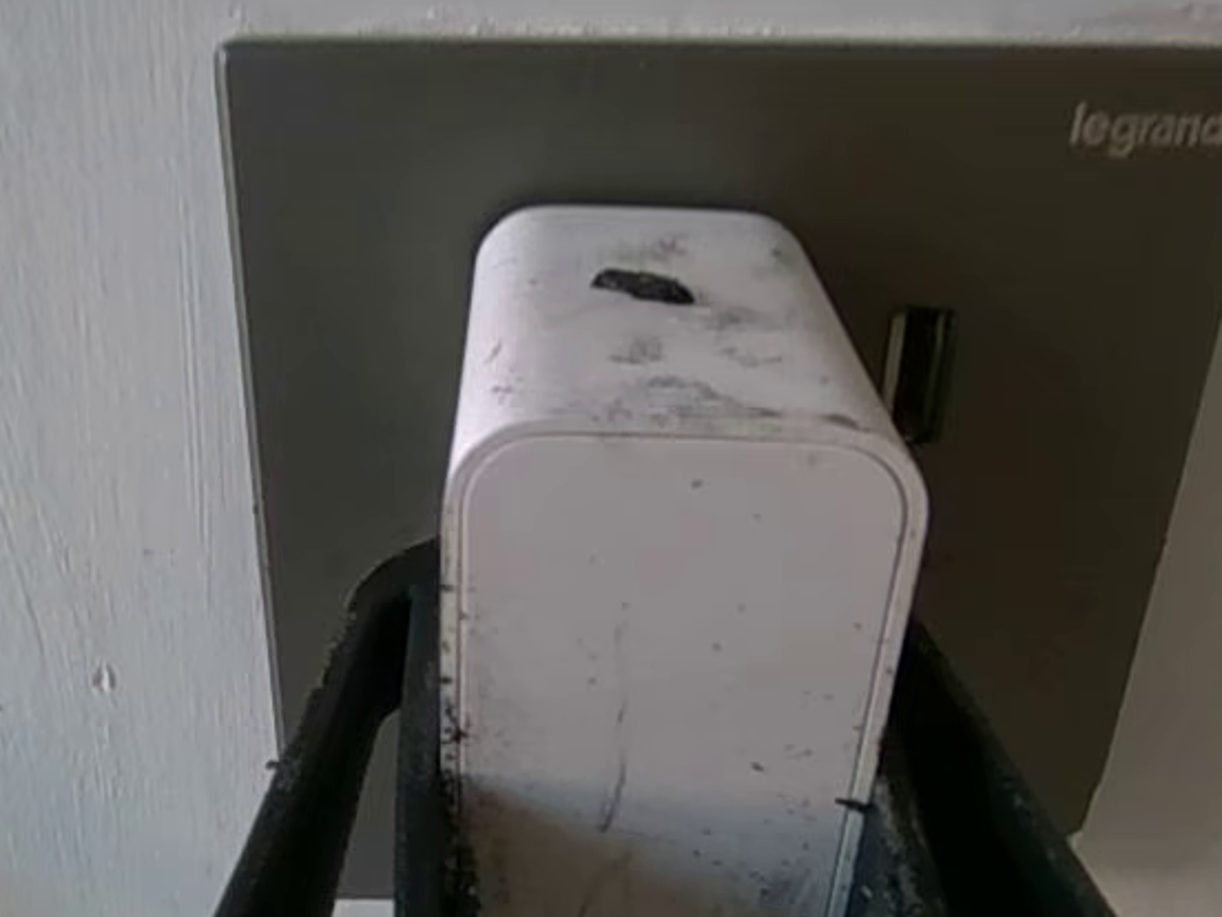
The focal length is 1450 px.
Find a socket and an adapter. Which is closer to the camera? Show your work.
Socket: at (368, 220), depth ≈ 12.2 cm
Adapter: at (678, 729), depth ≈ 9.6 cm
Comparison: 9.6 < 12.2
Closer to the camera: adapter
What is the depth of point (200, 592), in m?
0.150
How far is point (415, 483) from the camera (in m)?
0.134
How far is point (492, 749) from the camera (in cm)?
9.8
